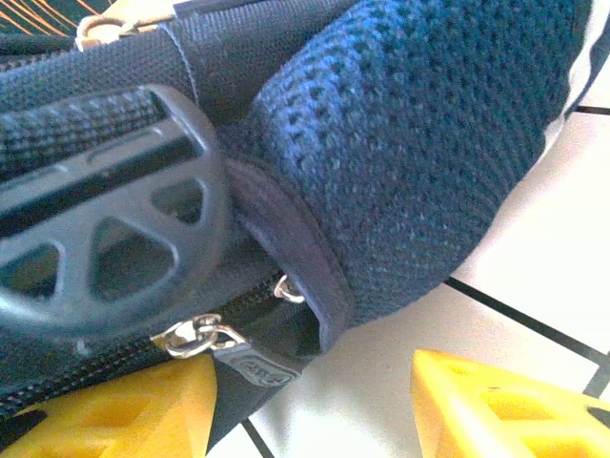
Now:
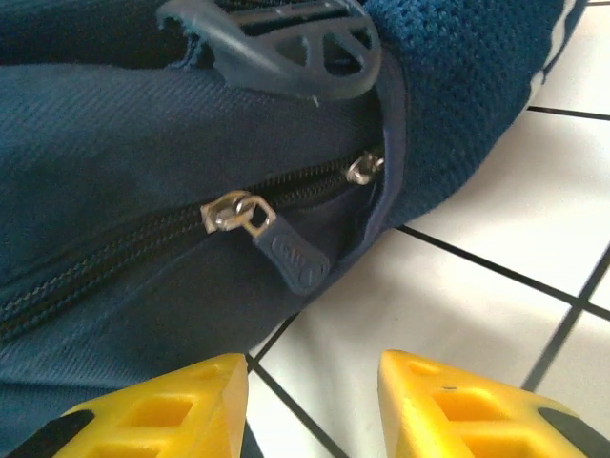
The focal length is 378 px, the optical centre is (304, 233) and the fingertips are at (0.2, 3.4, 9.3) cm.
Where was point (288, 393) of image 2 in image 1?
[271, 445]
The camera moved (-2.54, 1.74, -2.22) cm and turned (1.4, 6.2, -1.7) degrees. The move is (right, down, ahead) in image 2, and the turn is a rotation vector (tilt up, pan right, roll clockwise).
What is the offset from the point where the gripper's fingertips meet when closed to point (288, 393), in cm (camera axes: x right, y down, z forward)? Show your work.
Same point in image 1: (271, 445)
Lens distortion: small
With the camera's turn undone = (271, 445) rotated by (-1.4, -6.2, 1.7) degrees = (222, 459)
Shift in x = 222 − 288 = -66 px
Pixels from centre = 222 − 304 = -82 px
Depth = (focal length × move right − pixels from centre × move ahead) / shift = (378 × (-2.54) − (-82) × (-2.22)) / (-66) = (-960.12 − 182.04) / (-66) = -1142.16 / (-66) = 17.3 cm
Right of the camera = (x − centre x) × depth / focal length = (288 − 304) × 17.3 / 378 = -0.7 cm
Down from the camera = (y − centre y) × depth / focal length = (393 − 233) × 17.3 / 378 = 7.3 cm
Offset = (right, down, depth) − fingertips = (-0.7, 7.3, 17.3) − (0.2, 3.4, 9.3) = (-0.9, 3.9, 8.0) cm
Would closing now pinch that exact spot? no
